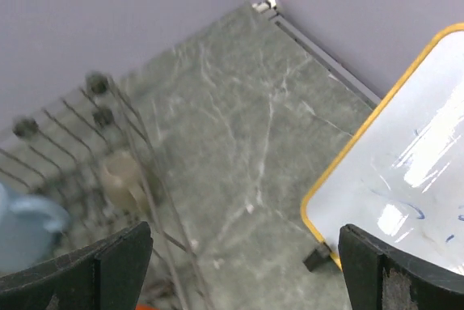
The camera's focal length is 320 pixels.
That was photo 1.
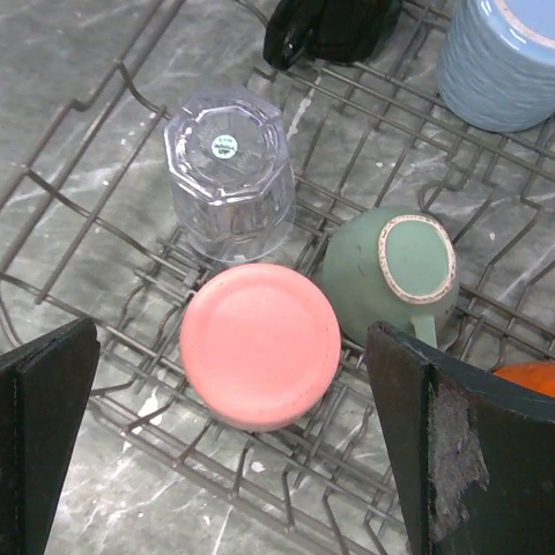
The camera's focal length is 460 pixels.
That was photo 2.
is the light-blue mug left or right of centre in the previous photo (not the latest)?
left
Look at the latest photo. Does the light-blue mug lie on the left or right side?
right
